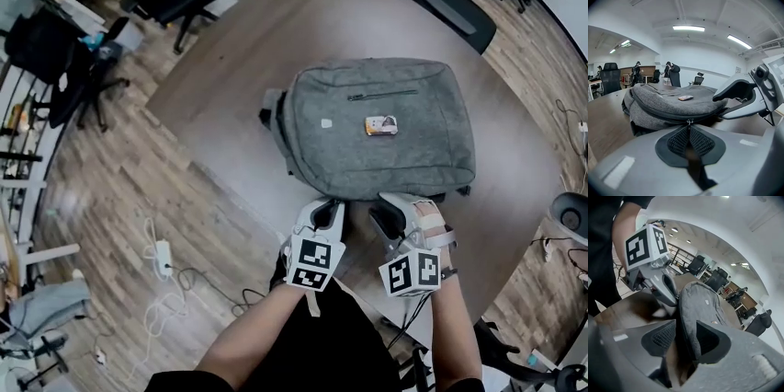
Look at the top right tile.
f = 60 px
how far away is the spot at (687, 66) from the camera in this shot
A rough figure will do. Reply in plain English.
The spot at (687, 66) lies at roughly 3.01 m from the camera.
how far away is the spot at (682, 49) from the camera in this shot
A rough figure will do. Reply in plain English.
The spot at (682, 49) lies at roughly 2.66 m from the camera.
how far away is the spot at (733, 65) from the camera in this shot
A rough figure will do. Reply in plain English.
The spot at (733, 65) lies at roughly 2.57 m from the camera.
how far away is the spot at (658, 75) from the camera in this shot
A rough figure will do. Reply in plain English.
The spot at (658, 75) lies at roughly 3.13 m from the camera.
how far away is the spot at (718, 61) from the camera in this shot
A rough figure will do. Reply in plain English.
The spot at (718, 61) lies at roughly 2.67 m from the camera.
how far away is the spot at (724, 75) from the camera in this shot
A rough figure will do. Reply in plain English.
The spot at (724, 75) lies at roughly 2.90 m from the camera.
